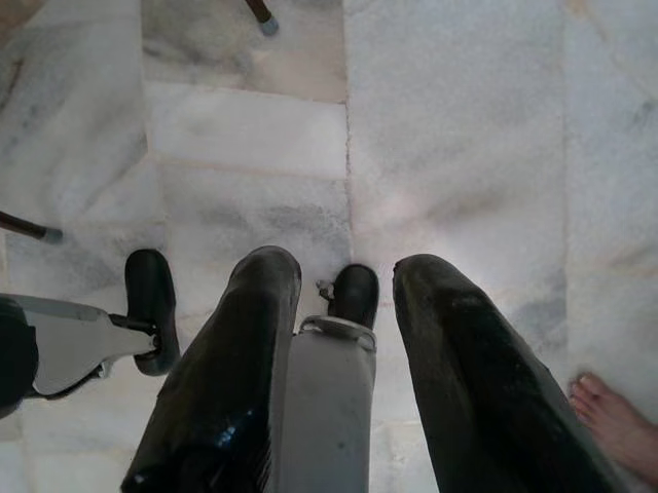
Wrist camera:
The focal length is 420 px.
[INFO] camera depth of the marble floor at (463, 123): 61.4 cm
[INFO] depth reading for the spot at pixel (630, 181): 61.1 cm
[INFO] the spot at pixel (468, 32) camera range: 61.6 cm
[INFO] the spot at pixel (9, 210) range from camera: 65.8 cm
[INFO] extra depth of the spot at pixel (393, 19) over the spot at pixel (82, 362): 20.0 cm
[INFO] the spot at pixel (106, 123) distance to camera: 64.3 cm
